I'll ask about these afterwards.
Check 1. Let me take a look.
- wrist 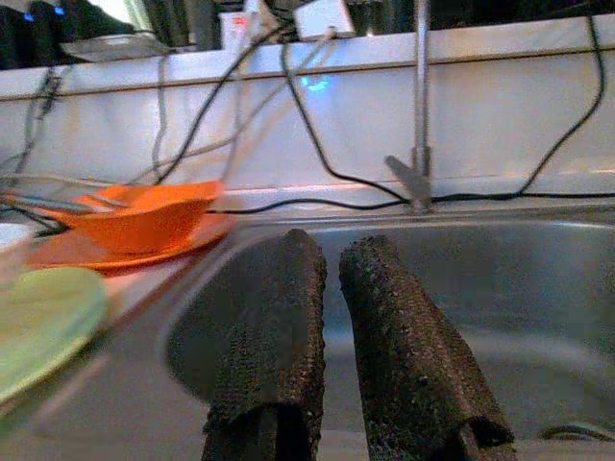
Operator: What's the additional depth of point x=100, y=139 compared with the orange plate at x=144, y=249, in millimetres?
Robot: 195 mm
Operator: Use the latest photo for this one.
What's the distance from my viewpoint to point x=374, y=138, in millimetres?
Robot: 561 mm
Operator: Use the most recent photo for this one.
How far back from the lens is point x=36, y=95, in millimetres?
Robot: 584 mm
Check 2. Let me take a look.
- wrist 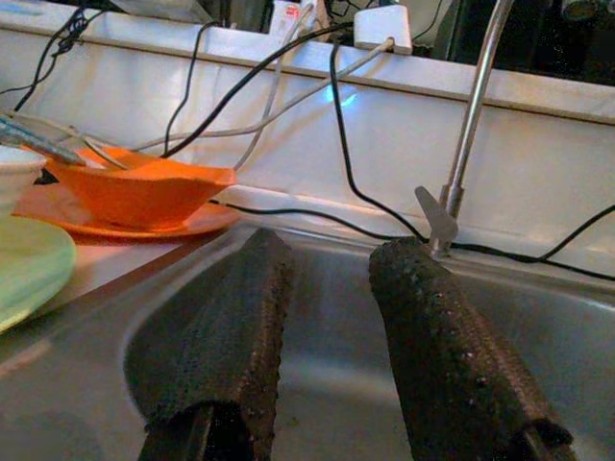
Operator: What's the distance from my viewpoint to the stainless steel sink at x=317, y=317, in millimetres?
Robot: 459 mm
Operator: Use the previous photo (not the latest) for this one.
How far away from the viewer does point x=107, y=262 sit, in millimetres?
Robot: 371 mm
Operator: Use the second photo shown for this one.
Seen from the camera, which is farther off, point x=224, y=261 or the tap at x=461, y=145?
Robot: the tap at x=461, y=145
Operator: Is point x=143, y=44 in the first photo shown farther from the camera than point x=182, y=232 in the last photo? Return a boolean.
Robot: true
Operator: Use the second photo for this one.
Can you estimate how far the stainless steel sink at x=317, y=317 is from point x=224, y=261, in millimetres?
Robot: 151 mm
